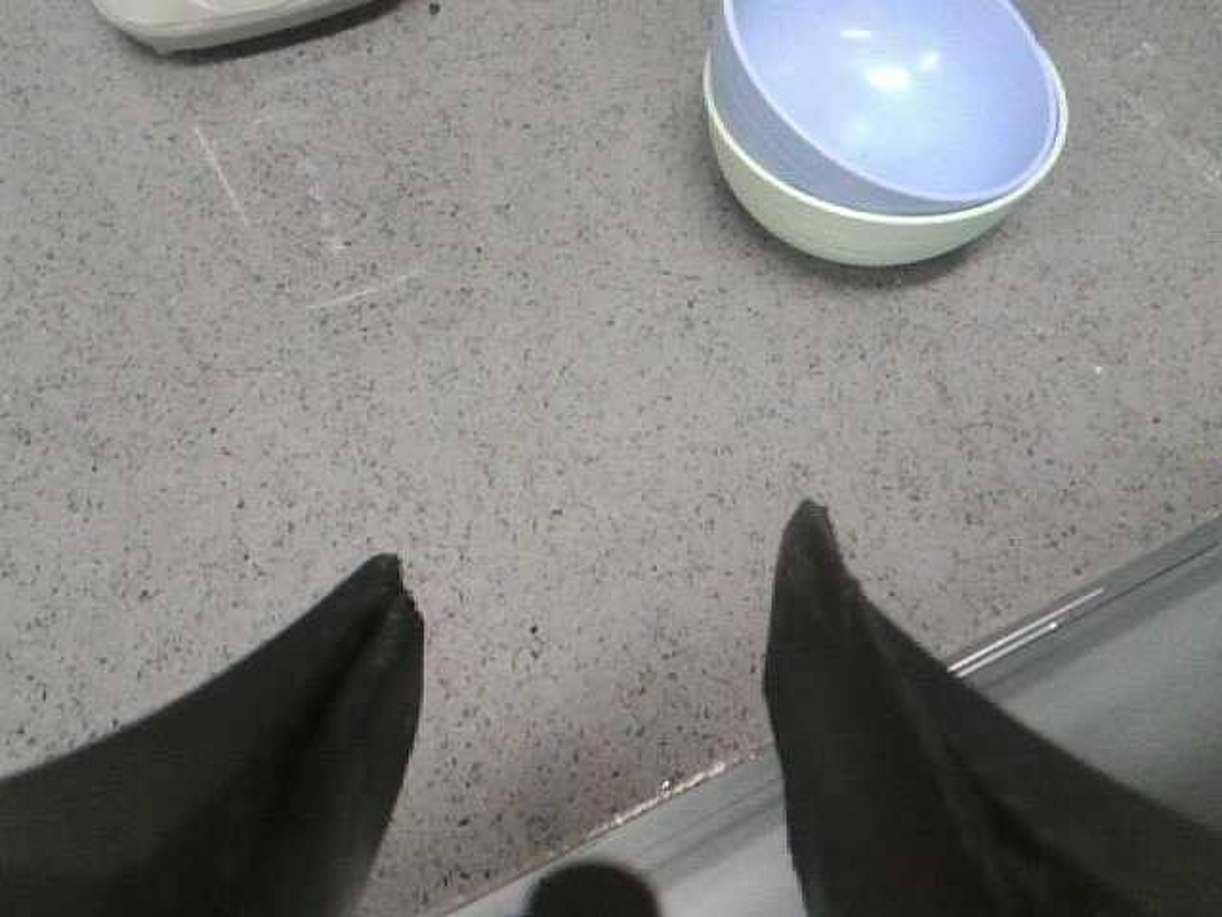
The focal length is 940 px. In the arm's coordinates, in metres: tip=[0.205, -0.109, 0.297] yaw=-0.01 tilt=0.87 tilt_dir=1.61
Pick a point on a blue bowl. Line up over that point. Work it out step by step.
Blue bowl: pixel (884, 106)
Spot straight below the gripper: (619, 838)
Offset right in the picture ≈ 0.110 m
Offset up in the picture ≈ 0.286 m
Picture right, in the arm's axes = (cos(yaw), sin(yaw)) = (cos(-0.01), sin(-0.01)) = (1.000, -0.010)
Picture up, in the arm's axes = (-sin(yaw), cos(yaw)) = (0.010, 1.000)
Move = offset right × picture right + offset up × picture up = 0.110 × (1.000, -0.010) + 0.286 × (0.010, 1.000) = (0.113, 0.285) m
Target = tip + move = (0.205, -0.109) + (0.113, 0.285) = (0.318, 0.176) m
Distance to move = √(0.113² + 0.285²) = 0.307 m
Lined up before the move (within 0.02 m)? 0.307 ≥ 0.02, so no
